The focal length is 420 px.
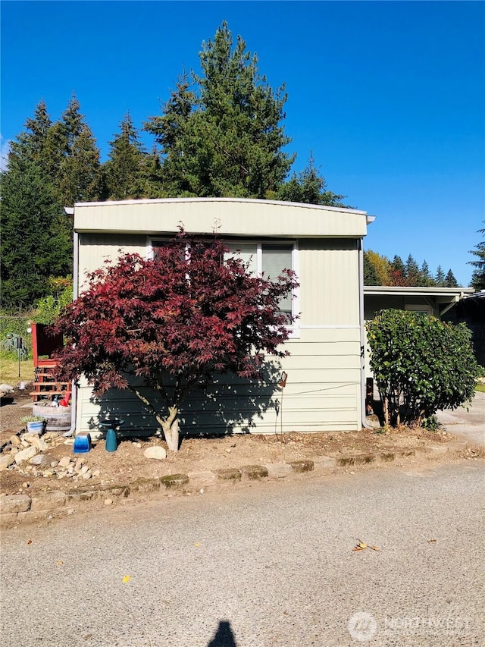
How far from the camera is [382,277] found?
59219mm

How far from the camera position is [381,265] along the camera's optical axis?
68125mm

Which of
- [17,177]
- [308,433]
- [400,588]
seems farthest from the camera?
[17,177]

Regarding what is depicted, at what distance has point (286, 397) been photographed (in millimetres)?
6570

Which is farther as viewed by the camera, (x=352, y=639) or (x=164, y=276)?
(x=164, y=276)

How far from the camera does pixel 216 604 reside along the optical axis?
2.55 metres

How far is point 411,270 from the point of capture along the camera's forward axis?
246ft

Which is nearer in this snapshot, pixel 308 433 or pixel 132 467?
pixel 132 467

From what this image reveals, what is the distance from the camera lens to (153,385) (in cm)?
514

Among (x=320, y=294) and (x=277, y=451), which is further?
(x=320, y=294)

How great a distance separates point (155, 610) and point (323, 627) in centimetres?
98

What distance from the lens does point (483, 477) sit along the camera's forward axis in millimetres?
4941

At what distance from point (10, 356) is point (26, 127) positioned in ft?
120

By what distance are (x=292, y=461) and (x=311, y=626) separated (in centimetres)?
266

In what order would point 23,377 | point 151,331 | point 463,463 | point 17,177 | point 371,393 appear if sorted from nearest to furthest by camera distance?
point 151,331 < point 463,463 < point 371,393 < point 23,377 < point 17,177

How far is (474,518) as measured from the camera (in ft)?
12.6

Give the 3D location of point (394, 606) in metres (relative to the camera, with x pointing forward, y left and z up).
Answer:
(2.56, -0.92, -1.72)

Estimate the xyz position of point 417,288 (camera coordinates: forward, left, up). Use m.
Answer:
(10.78, -4.47, 0.89)

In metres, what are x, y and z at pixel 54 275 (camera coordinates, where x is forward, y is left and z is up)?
(26.03, 11.64, 2.95)

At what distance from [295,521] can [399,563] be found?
0.96m

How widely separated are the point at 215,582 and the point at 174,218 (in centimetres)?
475

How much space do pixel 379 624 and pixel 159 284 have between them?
3.42 meters

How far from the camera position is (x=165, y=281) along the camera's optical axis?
181 inches
